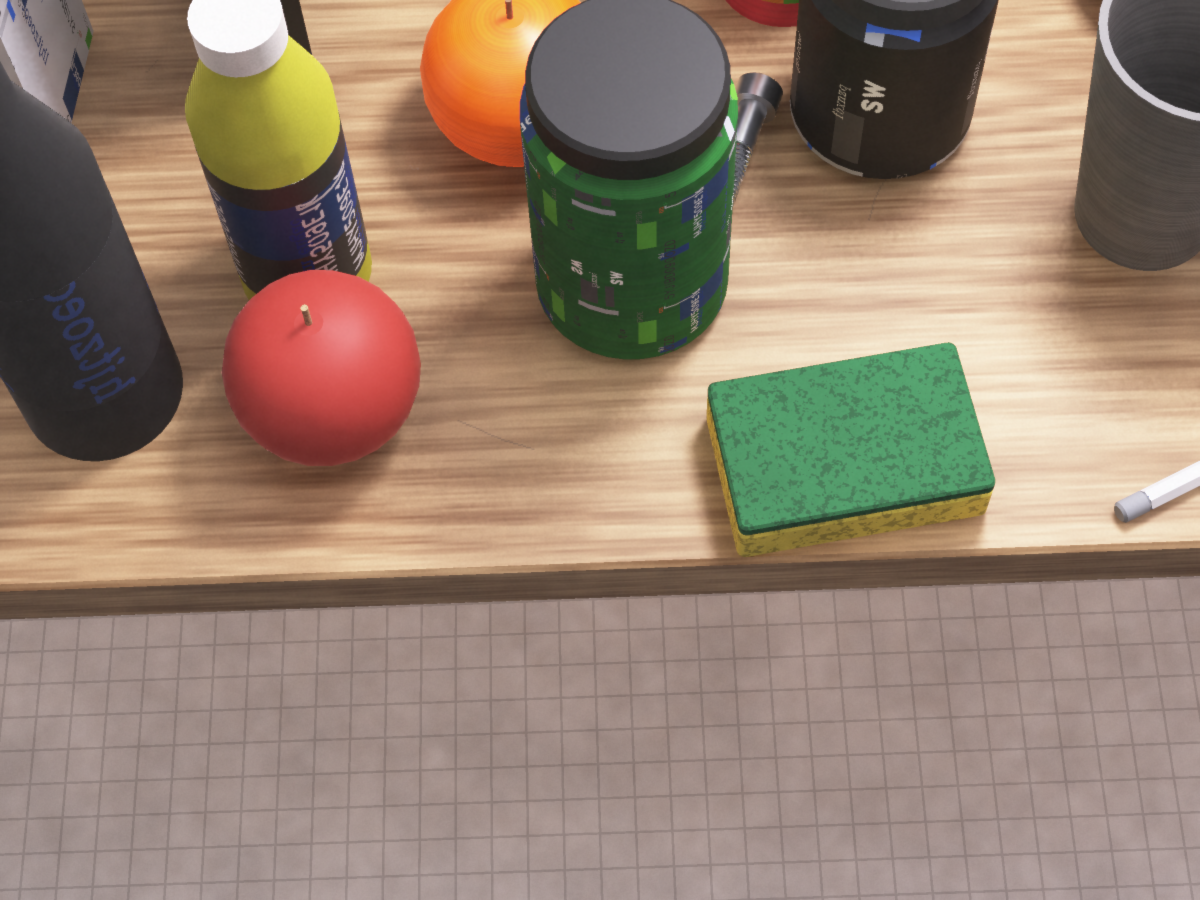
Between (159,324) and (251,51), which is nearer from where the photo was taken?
(251,51)

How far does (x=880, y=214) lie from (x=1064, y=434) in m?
0.114

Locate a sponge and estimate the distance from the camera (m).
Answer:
(848,449), 0.749 m

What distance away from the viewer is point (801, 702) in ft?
4.599

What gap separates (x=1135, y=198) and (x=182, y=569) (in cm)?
36.5

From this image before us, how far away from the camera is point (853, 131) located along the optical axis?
31.48 inches

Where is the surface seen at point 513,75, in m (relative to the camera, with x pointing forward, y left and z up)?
(0.781, 0.032, 0.137)

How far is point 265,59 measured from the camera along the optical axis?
0.681m

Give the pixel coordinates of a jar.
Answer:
[629, 174]

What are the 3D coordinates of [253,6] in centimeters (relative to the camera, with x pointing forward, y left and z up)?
(68.0, 11.0, 14.1)

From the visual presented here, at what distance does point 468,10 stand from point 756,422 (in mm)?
189

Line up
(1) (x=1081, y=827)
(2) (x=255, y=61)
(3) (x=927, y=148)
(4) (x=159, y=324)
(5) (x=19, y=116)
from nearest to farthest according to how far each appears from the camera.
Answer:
(5) (x=19, y=116) → (2) (x=255, y=61) → (4) (x=159, y=324) → (3) (x=927, y=148) → (1) (x=1081, y=827)

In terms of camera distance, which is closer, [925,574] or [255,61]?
[255,61]

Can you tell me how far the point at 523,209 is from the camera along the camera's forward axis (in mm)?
827

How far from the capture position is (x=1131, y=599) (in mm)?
1428

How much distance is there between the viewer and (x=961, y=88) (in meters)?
0.785

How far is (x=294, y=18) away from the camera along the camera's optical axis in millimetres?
811

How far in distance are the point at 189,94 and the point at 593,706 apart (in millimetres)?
759

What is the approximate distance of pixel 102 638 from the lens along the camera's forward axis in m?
1.434
